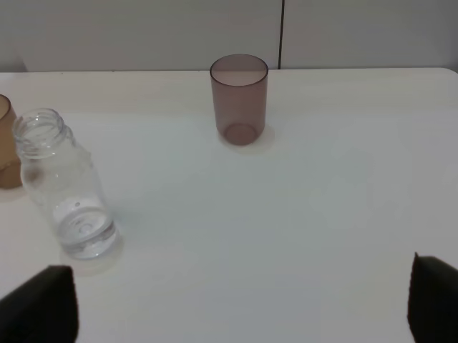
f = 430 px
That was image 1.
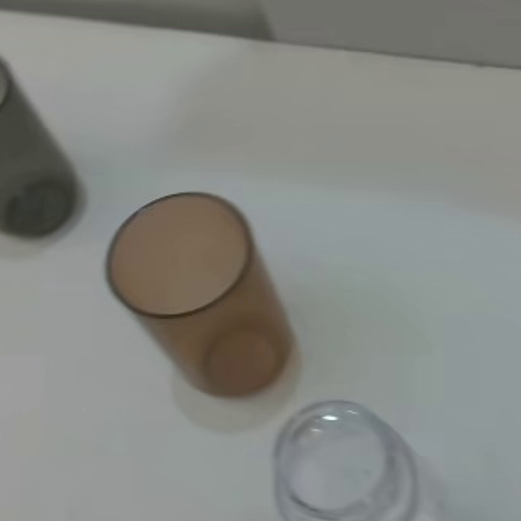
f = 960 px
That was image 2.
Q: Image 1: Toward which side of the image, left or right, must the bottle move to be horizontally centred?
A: right
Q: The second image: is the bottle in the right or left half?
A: right
